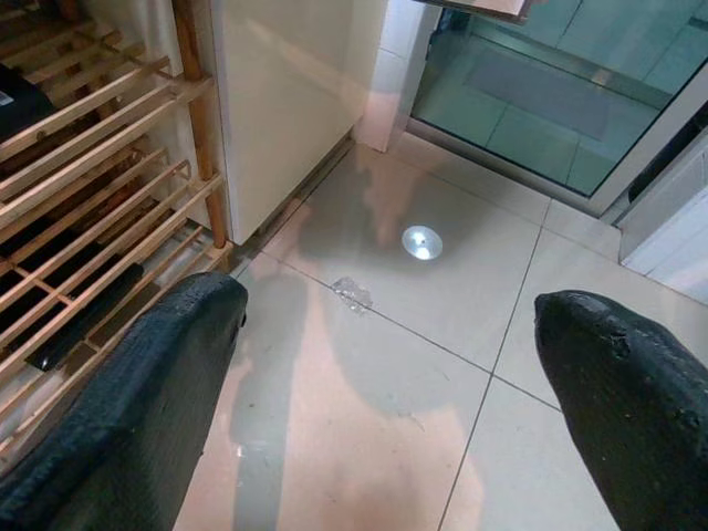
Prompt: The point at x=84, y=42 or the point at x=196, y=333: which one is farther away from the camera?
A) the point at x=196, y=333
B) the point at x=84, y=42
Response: B

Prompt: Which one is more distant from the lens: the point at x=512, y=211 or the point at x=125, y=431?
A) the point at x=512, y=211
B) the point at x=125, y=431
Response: A

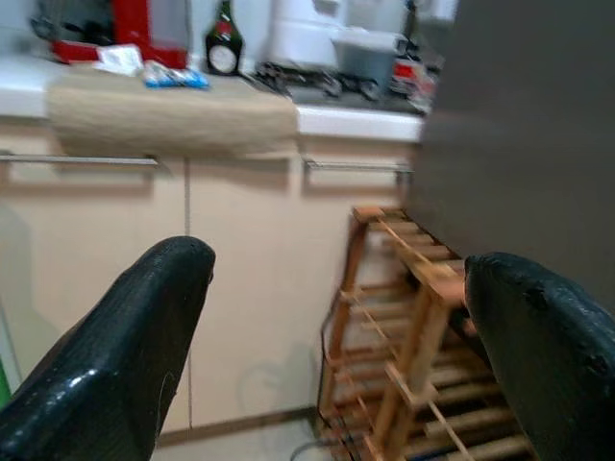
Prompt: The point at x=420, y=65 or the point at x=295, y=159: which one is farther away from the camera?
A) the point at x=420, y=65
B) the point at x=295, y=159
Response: A

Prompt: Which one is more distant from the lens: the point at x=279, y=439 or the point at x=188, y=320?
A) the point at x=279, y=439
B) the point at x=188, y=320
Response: A

